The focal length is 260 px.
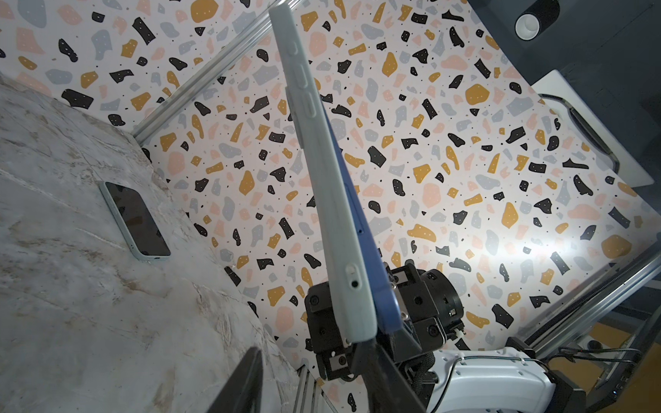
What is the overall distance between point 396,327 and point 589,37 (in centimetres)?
321.4

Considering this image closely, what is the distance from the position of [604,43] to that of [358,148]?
2705mm

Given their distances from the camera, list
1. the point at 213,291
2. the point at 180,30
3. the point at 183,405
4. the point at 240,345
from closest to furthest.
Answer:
the point at 183,405 → the point at 240,345 → the point at 213,291 → the point at 180,30

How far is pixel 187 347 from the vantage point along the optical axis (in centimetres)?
35.4

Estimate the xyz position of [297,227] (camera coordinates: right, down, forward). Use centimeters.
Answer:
(-9.2, 5.5, 69.5)

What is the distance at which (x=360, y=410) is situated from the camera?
655mm

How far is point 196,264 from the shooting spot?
1.679ft

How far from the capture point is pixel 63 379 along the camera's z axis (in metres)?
0.207

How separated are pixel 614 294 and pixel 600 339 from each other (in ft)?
0.332

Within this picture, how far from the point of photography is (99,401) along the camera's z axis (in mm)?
221

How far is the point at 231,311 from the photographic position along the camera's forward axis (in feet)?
1.687

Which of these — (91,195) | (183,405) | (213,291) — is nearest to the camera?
(183,405)

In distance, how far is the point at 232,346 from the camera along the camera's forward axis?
1.471 feet

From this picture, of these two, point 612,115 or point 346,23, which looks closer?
point 346,23

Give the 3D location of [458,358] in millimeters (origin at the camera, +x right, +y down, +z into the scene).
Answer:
(164, 184, 337)

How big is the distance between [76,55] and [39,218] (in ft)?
1.150

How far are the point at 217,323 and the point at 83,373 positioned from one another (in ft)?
0.765

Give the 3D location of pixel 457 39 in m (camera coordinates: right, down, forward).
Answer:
(0.349, -0.432, 0.757)

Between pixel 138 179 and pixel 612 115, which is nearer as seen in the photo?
pixel 138 179

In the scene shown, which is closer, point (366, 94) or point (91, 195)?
point (91, 195)

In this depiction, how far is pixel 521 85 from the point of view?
76.1cm

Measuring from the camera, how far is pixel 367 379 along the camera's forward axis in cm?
9.3

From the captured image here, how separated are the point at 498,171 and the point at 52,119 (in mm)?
980
